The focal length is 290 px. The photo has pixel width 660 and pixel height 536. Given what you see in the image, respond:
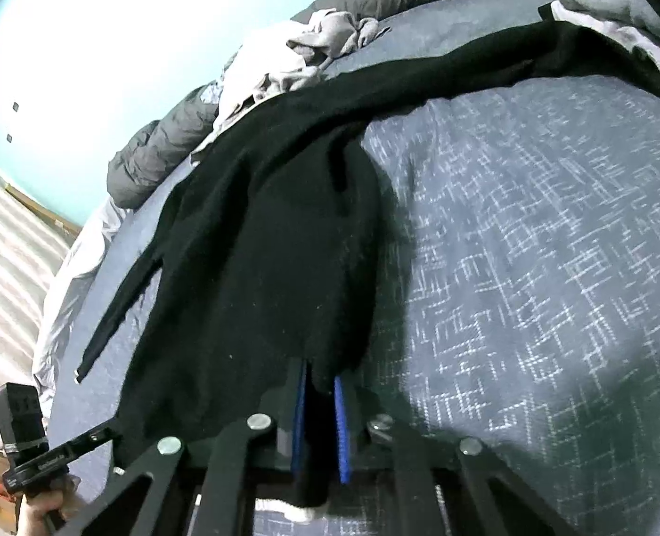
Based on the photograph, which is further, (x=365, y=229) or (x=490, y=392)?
(x=365, y=229)

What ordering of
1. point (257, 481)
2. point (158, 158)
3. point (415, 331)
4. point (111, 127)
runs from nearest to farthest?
point (257, 481) → point (415, 331) → point (158, 158) → point (111, 127)

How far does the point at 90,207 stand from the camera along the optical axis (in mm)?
1412

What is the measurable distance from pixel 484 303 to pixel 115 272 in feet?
3.002

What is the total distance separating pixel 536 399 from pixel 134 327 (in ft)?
1.652

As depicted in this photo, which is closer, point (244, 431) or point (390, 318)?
point (244, 431)

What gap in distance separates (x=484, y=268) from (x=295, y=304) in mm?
112

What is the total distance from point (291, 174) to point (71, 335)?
111.9 centimetres

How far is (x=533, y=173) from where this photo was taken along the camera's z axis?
13.9 centimetres

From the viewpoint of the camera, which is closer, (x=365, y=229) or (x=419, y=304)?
(x=419, y=304)

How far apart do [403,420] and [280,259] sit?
0.139 m

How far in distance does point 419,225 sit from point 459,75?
18.5 centimetres

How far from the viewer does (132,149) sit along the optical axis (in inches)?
36.74

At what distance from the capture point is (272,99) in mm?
440

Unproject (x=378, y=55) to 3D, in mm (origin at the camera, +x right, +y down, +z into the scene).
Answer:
(97, -413, 441)

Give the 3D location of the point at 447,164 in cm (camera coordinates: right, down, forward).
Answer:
(8.8, -7.9, 19.5)

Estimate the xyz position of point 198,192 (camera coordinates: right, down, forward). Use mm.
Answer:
(-204, -121, 408)

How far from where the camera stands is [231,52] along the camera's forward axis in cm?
92.1

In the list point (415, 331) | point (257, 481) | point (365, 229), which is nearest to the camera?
point (257, 481)

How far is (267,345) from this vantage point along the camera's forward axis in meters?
0.166

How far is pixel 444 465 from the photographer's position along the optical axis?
0.058m

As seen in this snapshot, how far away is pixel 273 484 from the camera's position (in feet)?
0.188

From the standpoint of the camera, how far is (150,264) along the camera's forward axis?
0.421m
